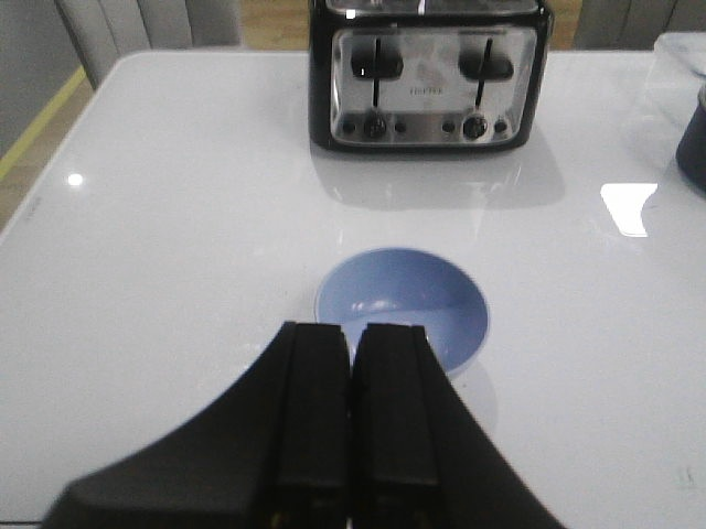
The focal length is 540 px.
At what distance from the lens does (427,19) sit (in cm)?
54.8

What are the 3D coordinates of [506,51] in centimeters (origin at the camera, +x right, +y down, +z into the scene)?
(16.0, -19.8, 57.1)

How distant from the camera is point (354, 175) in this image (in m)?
0.628

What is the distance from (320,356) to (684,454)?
40.2 centimetres

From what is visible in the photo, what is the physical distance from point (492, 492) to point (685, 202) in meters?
0.631

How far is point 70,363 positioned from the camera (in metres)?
0.444

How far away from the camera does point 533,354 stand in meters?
0.452

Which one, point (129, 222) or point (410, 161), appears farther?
point (410, 161)

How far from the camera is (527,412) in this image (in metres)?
0.415

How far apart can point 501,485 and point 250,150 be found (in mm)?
625

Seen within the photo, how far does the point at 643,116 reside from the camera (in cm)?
72.2

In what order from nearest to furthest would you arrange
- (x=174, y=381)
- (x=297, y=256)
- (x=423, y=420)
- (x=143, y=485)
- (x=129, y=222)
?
(x=143, y=485) → (x=423, y=420) → (x=174, y=381) → (x=297, y=256) → (x=129, y=222)

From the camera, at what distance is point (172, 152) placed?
656mm

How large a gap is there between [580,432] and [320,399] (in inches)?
14.90

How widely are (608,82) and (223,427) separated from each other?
851 mm

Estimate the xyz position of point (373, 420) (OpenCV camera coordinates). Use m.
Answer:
(0.003, 0.028, 0.083)

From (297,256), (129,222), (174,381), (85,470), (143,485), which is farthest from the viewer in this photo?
(129,222)

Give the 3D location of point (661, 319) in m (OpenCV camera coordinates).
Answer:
(0.270, 0.070, 0.480)

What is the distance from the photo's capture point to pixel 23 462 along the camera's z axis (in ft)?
1.262

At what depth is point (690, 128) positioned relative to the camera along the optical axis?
61.7cm

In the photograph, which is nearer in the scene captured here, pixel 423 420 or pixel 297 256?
pixel 423 420

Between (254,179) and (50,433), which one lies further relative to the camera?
(254,179)

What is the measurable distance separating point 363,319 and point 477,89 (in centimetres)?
30.0
